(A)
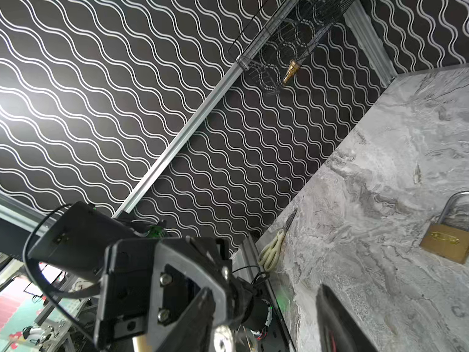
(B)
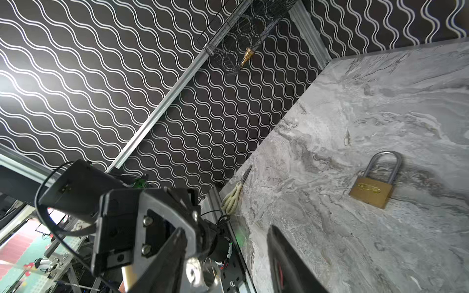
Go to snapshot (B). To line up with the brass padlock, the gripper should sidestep right.
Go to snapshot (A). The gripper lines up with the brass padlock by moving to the right.
